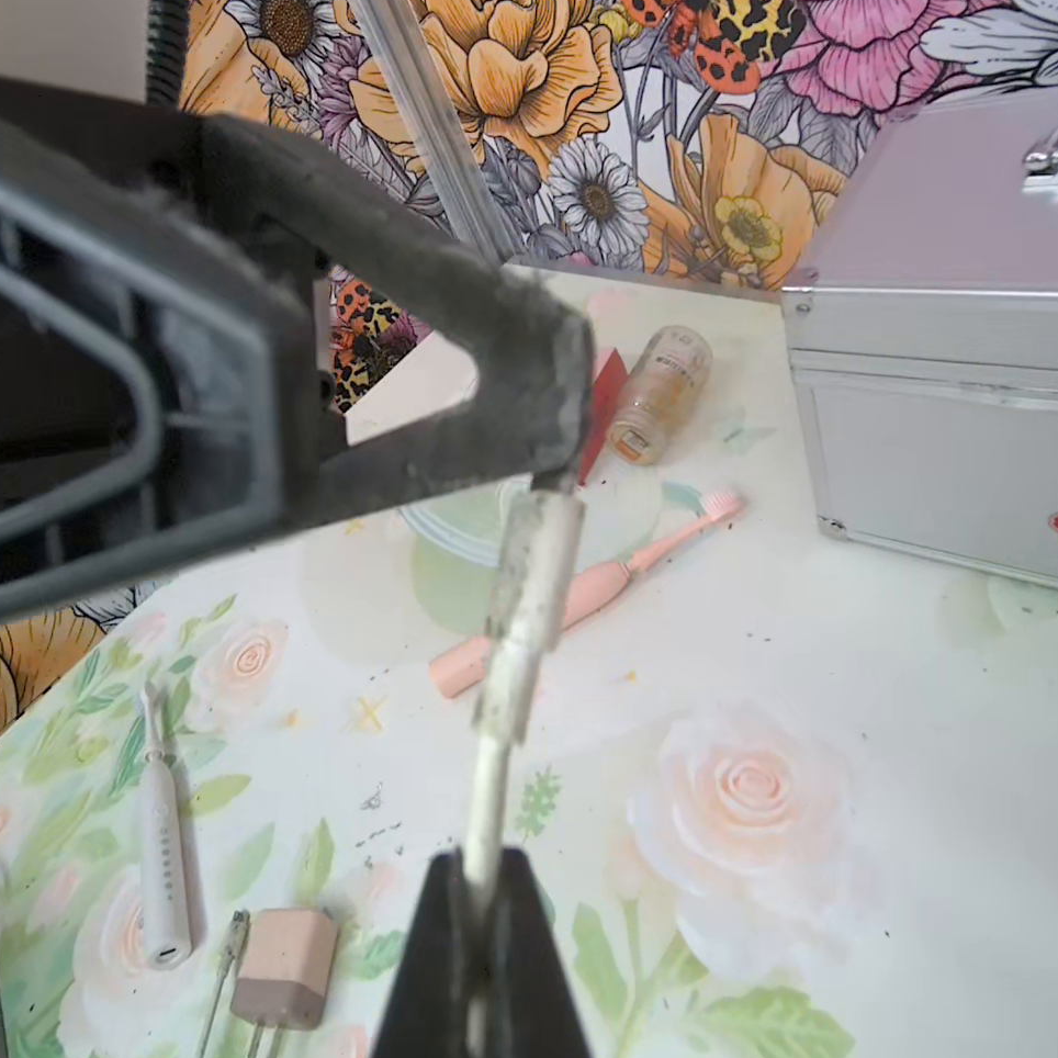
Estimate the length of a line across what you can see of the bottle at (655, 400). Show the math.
True span ≈ 10.0 cm
Endpoints: (622, 455), (696, 333)
Span in the image = sqrt((696 - 622)^2 + (455 - 333)^2) = 143 px
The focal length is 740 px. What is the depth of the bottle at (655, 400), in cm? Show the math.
Depth = focal length * true span / span in the image = 740 * 10.0 / 143 = 51.7 cm
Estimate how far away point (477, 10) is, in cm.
68.4
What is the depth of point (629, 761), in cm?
39.3
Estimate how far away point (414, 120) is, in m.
0.80
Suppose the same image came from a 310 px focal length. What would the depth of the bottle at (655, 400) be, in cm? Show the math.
Depth = focal length * true span / span in the image = 310 * 10.0 / 143 = 21.7 cm
